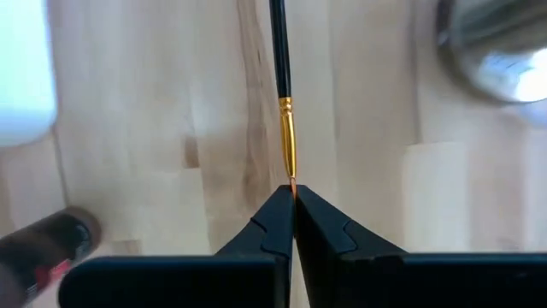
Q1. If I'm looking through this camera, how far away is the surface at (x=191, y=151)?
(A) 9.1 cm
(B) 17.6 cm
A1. B

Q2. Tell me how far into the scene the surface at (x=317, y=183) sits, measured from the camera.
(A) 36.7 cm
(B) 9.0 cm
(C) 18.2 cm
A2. C

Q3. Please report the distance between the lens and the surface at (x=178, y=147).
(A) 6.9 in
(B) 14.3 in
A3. A

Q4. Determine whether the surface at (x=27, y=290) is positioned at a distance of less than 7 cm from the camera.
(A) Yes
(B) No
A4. B

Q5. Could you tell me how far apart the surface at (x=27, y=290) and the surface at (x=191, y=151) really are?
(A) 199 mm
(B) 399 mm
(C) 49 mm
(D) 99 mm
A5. D

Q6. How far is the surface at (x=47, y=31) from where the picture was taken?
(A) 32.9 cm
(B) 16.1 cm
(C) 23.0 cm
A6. B

